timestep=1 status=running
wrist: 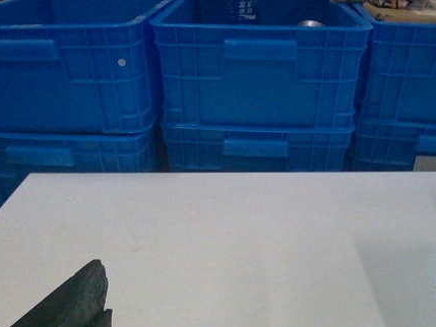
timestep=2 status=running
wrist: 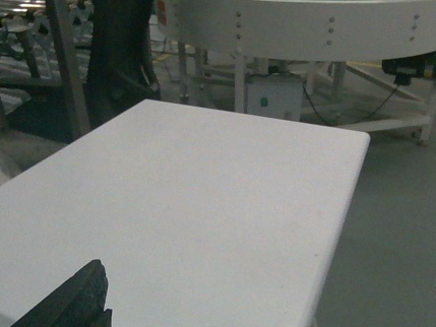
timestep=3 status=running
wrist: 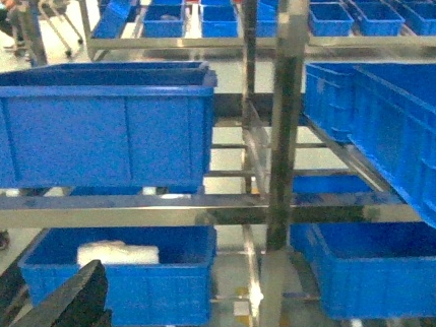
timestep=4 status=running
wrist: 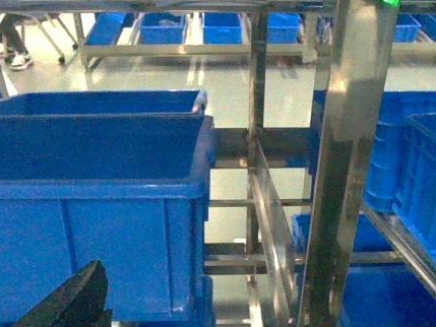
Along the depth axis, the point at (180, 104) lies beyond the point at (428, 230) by 443 millimetres.
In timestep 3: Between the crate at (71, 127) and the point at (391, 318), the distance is 898 millimetres.
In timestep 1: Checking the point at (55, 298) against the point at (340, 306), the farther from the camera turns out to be the point at (340, 306).
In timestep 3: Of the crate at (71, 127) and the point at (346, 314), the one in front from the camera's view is the crate at (71, 127).
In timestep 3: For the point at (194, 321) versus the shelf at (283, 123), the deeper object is the point at (194, 321).
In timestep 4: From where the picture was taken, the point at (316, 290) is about 350 millimetres away.
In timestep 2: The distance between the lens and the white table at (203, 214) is 549 millimetres.
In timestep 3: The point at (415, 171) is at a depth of 604 millimetres.
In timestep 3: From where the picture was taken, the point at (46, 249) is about 1030 millimetres away.
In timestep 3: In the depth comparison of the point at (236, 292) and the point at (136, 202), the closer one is the point at (136, 202).
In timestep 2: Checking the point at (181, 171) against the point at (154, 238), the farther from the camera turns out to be the point at (181, 171).
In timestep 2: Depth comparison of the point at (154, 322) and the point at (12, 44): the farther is the point at (12, 44).
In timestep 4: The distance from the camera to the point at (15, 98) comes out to 1002 millimetres.
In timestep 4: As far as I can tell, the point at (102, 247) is 426 millimetres from the camera.
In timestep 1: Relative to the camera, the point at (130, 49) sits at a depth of 566 millimetres.
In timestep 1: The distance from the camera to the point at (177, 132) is 666 millimetres.
